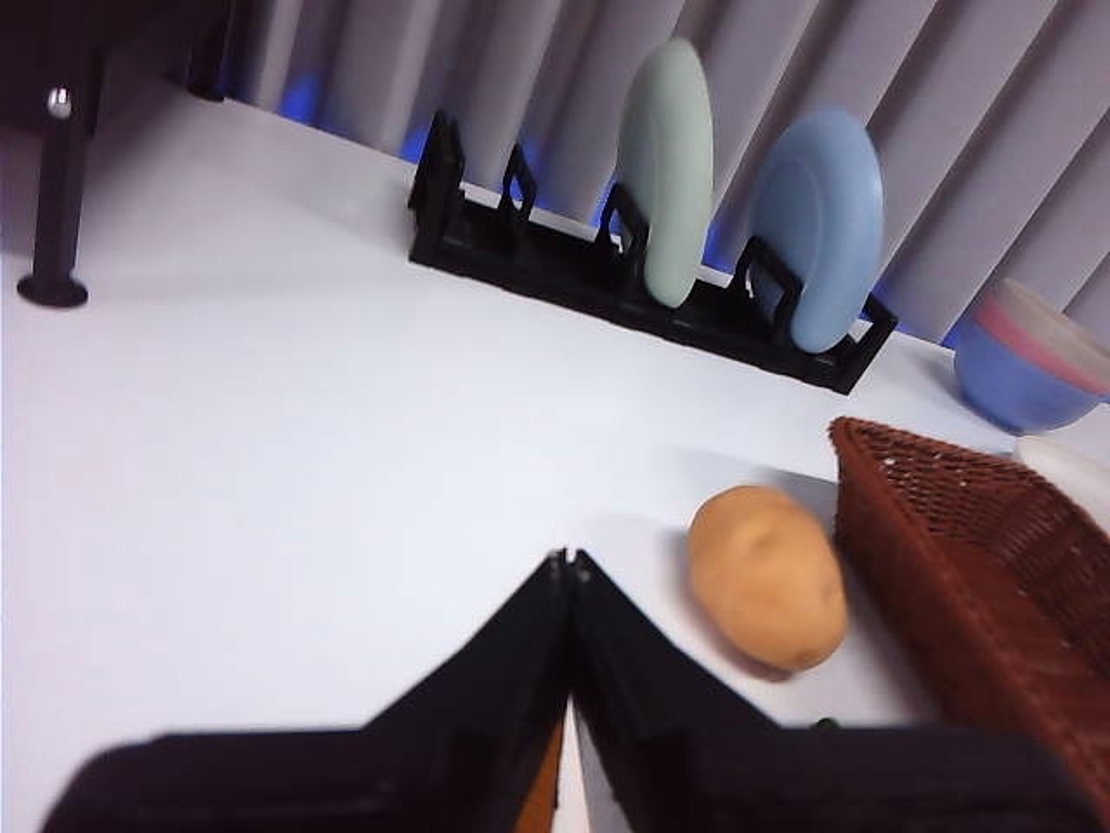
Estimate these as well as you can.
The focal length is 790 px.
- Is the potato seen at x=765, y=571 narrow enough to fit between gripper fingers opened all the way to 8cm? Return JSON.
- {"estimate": true}
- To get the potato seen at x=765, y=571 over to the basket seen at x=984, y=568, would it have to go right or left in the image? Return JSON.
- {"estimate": "right"}
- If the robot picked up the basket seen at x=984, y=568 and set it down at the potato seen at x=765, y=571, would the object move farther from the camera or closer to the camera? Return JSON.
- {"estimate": "closer"}
